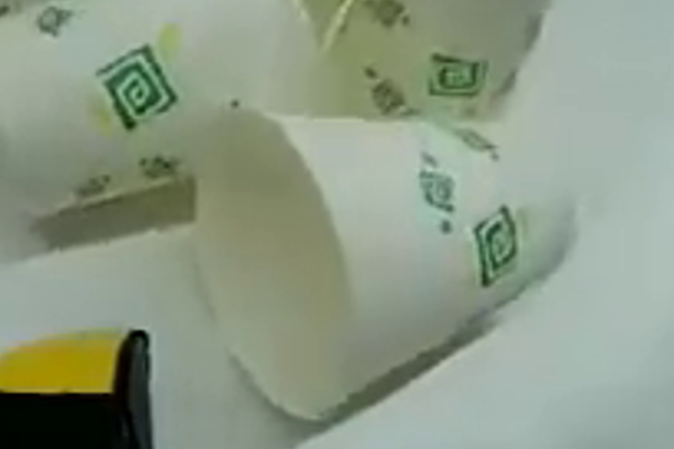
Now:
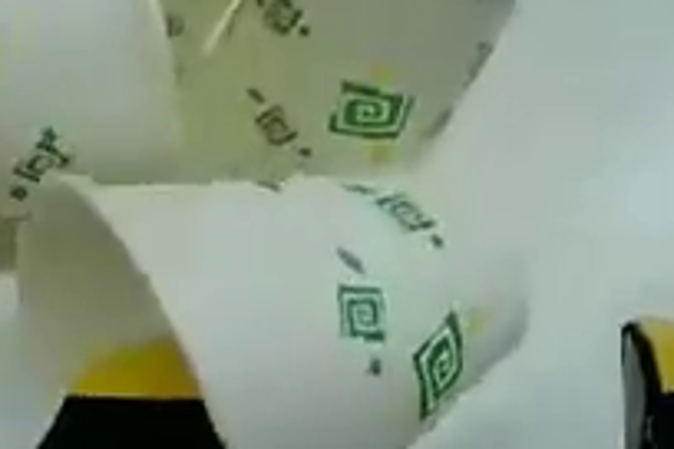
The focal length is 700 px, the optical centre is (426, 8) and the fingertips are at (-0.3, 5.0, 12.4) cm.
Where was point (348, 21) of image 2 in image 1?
[434, 12]
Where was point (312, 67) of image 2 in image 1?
[410, 48]
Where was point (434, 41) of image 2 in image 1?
[498, 20]
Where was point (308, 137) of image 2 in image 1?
[412, 100]
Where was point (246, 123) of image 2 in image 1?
[364, 94]
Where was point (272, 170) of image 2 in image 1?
[392, 119]
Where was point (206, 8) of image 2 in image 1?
[326, 11]
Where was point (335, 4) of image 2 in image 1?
[424, 0]
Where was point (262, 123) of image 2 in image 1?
[377, 93]
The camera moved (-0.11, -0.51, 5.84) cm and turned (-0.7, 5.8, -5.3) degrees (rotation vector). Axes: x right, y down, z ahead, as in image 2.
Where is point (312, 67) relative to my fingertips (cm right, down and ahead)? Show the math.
Same point in image 1: (410, 48)
Lens distortion: small
Corrected for the turn = (410, 48) rotated by (0.7, -5.8, 5.3) degrees = (336, 35)
Shift in y = 35 - 67 = -32 px
Pixels from centre = 35 - 8 = 27 px
Depth = (focal length × move down - pixels from centre × move ahead) / shift = (700 × (-0.51) - 27 × 5.84) / (-32) = (-357 - 157.68) / (-32) = -514.68 / (-32) = 16.1 cm
Right of the camera = (x - centre x) × depth / focal length = (312 - 426) × 16.1 / 700 = -2.6 cm
Down from the camera = (y - centre y) × depth / focal length = (67 - 8) × 16.1 / 700 = 1.4 cm
From the fingertips = (right, down, depth) - fingertips = (-2.6, 1.4, 16.1) - (-0.3, 5.0, 12.4) = (-2.3, -3.6, 3.7) cm
Between the fingers? no
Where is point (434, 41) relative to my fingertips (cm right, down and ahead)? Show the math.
Same point in image 1: (498, 20)
Lens distortion: small
Corrected for the turn = (498, 20) rotated by (0.7, -5.8, 5.3) degrees = (426, 15)
Shift in y = 15 - 41 = -26 px
Pixels from centre = 15 - 8 = 7 px
Depth = (focal length × move down - pixels from centre × move ahead) / shift = (700 × (-0.51) - 7 × 5.84) / (-26) = (-357 - 40.88) / (-26) = -397.88 / (-26) = 15.3 cm
Right of the camera = (x - centre x) × depth / focal length = (434 - 426) × 15.3 / 700 = 0.2 cm
Down from the camera = (y - centre y) × depth / focal length = (41 - 8) × 15.3 / 700 = 0.7 cm
From the fingertips = (right, down, depth) - fingertips = (0.2, 0.7, 15.3) - (-0.3, 5.0, 12.4) = (0.5, -4.3, 2.9) cm
Between the fingers? no
